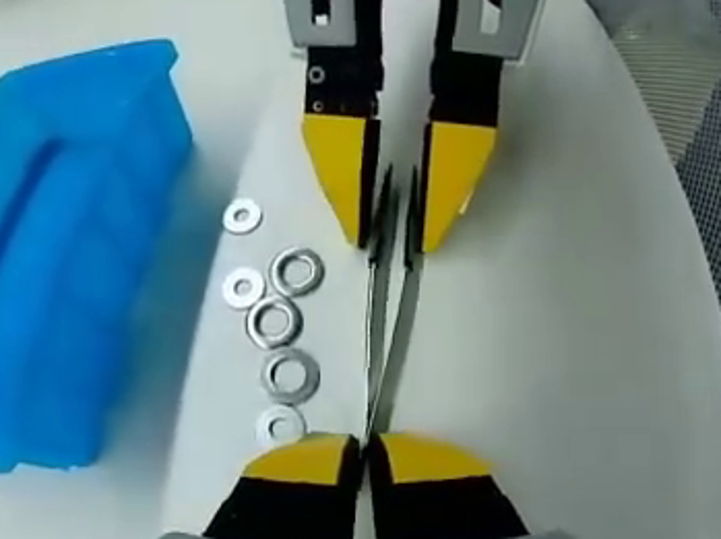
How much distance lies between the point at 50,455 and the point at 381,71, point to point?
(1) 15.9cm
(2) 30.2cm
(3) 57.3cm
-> (1) 15.9cm
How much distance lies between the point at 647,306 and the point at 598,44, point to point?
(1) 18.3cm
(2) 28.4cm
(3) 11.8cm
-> (1) 18.3cm
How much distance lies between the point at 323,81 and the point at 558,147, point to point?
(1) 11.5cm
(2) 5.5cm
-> (1) 11.5cm
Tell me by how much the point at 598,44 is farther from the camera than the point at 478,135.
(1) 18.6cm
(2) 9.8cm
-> (2) 9.8cm
